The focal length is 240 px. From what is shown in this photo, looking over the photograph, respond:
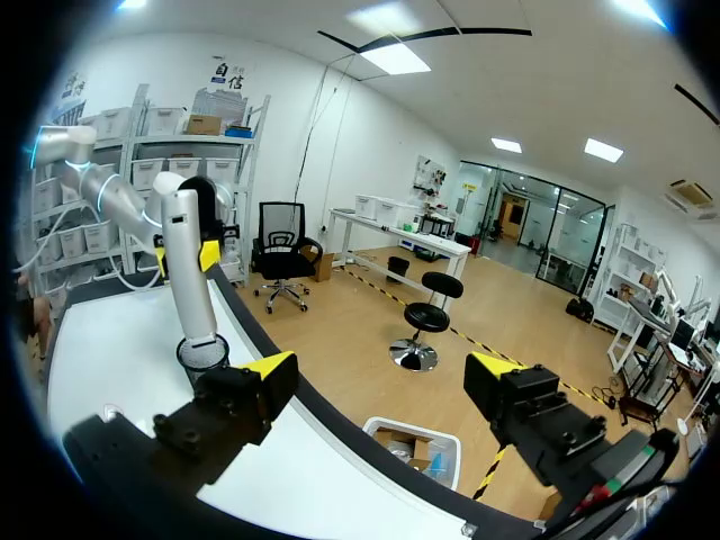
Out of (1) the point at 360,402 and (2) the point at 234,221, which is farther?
(2) the point at 234,221

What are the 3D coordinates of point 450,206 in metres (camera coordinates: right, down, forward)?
(1.879, -1.623, 5.688)

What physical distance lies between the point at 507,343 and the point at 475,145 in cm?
462.1

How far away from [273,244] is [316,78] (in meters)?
2.071

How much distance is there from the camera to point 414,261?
12.984 feet

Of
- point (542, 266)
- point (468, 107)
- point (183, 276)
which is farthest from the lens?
point (542, 266)

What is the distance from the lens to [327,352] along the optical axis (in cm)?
157.6

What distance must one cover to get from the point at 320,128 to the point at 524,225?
5.063 m

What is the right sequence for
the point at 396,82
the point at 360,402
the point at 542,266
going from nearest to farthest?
1. the point at 360,402
2. the point at 396,82
3. the point at 542,266

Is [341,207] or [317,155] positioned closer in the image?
[317,155]

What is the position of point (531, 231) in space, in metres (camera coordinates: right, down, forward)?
(3.810, -0.961, 4.889)

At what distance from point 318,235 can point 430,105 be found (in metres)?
2.786

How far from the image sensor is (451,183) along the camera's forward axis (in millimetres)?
5481

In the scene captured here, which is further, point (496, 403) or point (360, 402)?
point (360, 402)

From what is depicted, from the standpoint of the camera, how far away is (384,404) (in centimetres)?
123.7

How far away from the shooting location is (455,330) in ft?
7.068

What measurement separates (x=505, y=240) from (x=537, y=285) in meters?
1.490

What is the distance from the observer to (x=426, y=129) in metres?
4.033

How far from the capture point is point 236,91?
1529 millimetres

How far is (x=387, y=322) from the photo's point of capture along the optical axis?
2.100 meters

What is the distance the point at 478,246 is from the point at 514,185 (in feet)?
6.319

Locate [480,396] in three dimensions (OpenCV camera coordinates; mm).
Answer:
(44, 53, 83)

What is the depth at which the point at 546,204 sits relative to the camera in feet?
15.117
